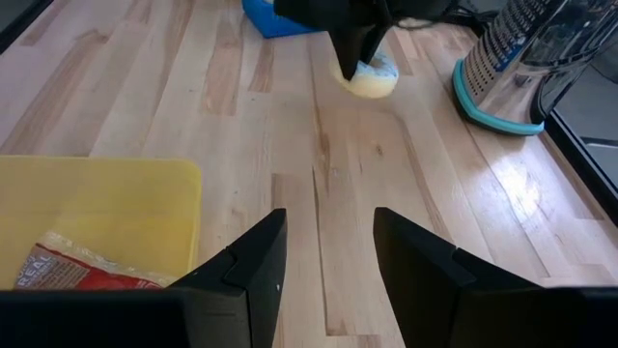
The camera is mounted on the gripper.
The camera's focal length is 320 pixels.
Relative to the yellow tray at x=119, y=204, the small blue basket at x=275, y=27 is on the right in the image.
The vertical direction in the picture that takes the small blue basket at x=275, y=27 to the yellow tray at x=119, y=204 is down.
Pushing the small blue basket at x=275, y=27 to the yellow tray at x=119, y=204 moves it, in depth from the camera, closer
